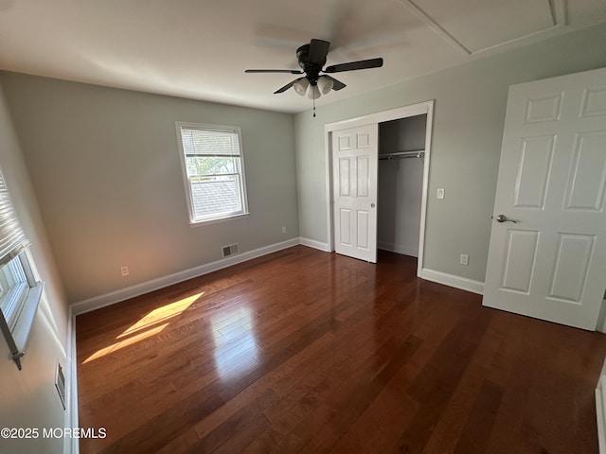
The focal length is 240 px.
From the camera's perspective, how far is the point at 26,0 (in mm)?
1357

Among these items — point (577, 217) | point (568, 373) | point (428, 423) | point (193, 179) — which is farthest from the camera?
point (193, 179)

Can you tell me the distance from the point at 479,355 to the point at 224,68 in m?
3.36

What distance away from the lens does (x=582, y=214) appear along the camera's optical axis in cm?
202

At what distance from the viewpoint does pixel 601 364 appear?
1.77 metres

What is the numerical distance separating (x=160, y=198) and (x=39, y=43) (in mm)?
1674

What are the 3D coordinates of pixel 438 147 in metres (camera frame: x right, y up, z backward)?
(1.59, 0.93, -2.84)

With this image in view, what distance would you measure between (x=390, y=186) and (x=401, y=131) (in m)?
0.88

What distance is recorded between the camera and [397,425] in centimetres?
142

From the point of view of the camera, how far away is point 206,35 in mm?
1803

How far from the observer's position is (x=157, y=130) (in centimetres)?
304

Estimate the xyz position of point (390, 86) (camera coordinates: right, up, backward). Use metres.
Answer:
(1.11, 1.78, -3.08)

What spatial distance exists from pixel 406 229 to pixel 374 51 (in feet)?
9.08

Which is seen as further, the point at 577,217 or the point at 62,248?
the point at 62,248

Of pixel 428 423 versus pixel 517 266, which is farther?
pixel 517 266

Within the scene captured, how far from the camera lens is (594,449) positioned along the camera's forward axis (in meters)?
1.25

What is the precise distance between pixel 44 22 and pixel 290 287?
3.02m

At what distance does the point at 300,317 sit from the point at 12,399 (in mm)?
1928

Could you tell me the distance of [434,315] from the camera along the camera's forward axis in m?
2.43

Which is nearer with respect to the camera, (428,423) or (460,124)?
(428,423)

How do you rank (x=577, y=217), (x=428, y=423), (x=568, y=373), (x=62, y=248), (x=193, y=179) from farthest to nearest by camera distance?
(x=193, y=179) > (x=62, y=248) > (x=577, y=217) > (x=568, y=373) > (x=428, y=423)

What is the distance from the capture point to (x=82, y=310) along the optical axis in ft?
9.02

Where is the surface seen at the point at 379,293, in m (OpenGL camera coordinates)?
(0.90, -0.79, -2.88)
